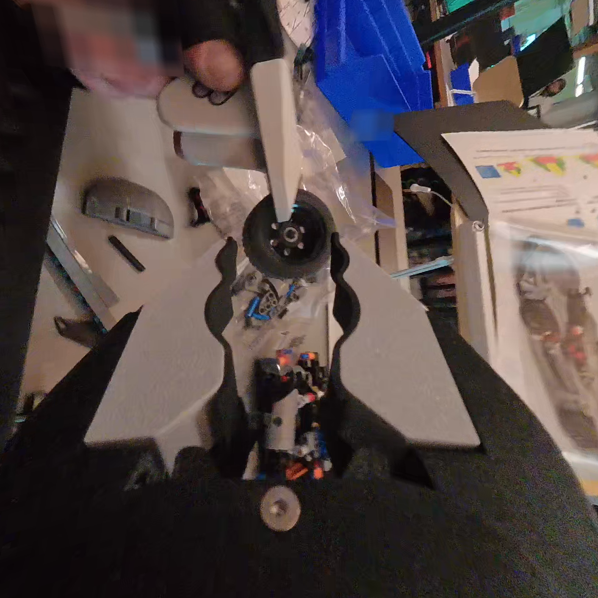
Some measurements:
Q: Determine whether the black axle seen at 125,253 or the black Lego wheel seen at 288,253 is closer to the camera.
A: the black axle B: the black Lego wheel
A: B: the black Lego wheel
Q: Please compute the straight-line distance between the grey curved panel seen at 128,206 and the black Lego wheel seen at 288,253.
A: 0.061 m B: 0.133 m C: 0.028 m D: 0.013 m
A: B: 0.133 m
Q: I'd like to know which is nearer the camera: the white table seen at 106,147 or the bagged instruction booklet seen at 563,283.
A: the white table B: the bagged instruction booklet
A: A: the white table
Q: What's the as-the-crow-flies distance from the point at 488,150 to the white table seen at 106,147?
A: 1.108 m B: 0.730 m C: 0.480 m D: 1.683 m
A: C: 0.480 m
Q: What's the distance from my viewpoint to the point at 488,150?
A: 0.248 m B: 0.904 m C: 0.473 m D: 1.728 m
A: C: 0.473 m
